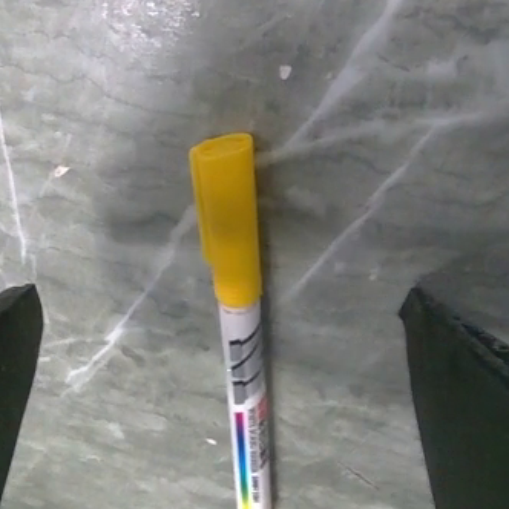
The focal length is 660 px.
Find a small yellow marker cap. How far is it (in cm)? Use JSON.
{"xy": [221, 158], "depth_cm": 13.2}
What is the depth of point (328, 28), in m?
0.120
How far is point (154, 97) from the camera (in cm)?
13.9
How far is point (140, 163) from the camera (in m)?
0.150
